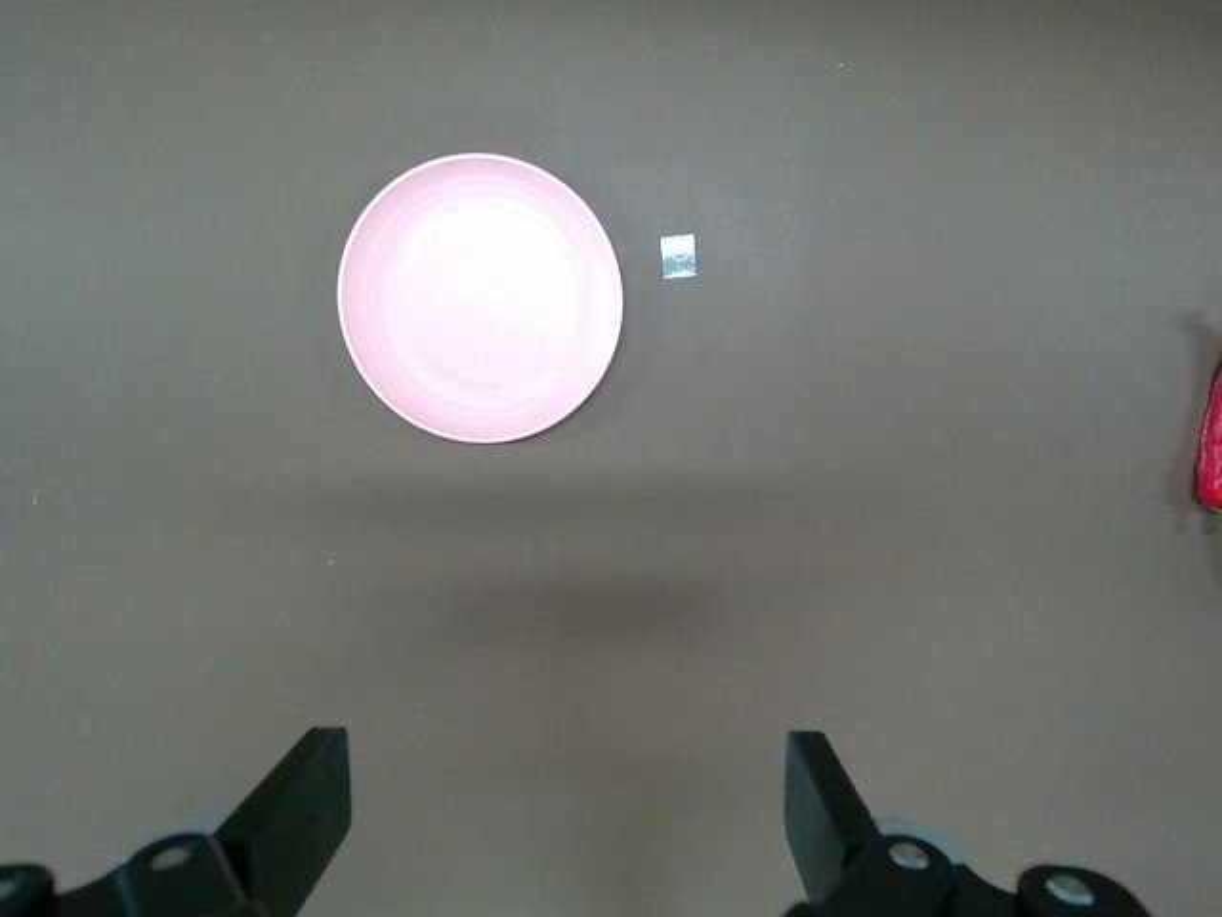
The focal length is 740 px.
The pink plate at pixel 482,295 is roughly 19.8 cm across.
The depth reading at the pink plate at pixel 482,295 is 53.5 cm.
